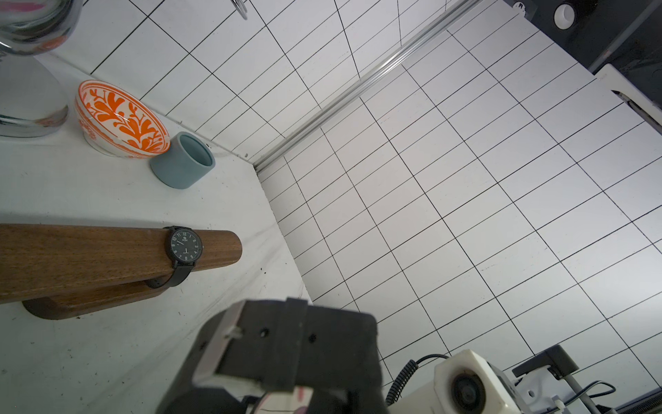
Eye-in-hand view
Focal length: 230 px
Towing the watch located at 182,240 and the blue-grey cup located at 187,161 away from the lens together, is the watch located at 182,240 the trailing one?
yes
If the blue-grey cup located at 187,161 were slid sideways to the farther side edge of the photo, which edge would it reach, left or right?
right
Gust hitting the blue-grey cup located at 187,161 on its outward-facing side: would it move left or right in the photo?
right
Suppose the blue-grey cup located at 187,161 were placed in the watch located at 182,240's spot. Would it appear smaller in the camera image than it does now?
no
